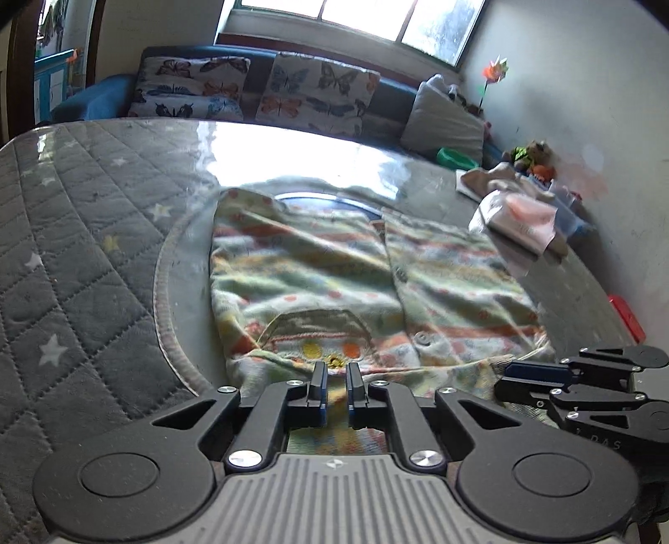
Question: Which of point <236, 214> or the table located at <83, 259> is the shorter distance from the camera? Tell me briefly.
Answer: It's the table located at <83, 259>.

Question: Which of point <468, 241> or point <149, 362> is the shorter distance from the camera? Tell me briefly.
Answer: It's point <149, 362>.

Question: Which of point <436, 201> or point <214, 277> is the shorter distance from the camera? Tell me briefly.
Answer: It's point <214, 277>.

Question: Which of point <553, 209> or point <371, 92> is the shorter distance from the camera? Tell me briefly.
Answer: It's point <553, 209>.

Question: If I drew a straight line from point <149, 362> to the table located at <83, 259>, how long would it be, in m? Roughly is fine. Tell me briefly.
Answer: About 0.11 meters apart.

